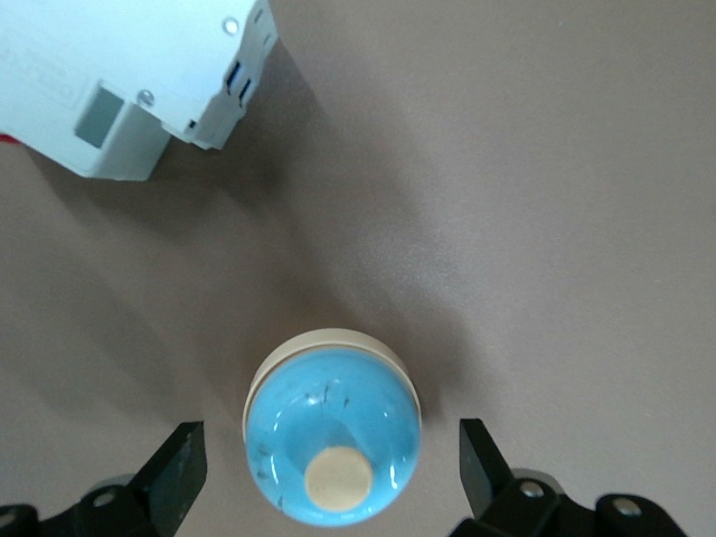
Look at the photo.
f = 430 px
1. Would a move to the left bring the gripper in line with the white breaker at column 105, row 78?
Yes.
